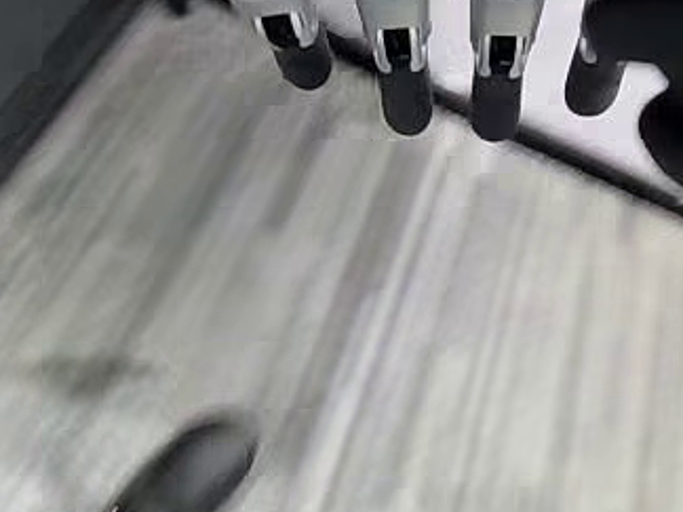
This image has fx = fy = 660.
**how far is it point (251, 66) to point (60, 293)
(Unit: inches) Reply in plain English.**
A string stretched from point (251, 66) to point (60, 293) would measure 13.1 in.

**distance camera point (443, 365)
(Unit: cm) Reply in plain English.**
In camera coordinates, point (443, 365) has a depth of 73.9 cm.

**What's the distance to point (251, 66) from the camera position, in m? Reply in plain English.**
The estimated depth of point (251, 66) from the camera is 0.816 m.

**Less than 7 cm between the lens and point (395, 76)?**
No

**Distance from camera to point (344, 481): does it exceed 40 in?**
No

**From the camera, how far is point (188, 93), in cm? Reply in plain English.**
Point (188, 93) appears at a camera distance of 78.6 cm.

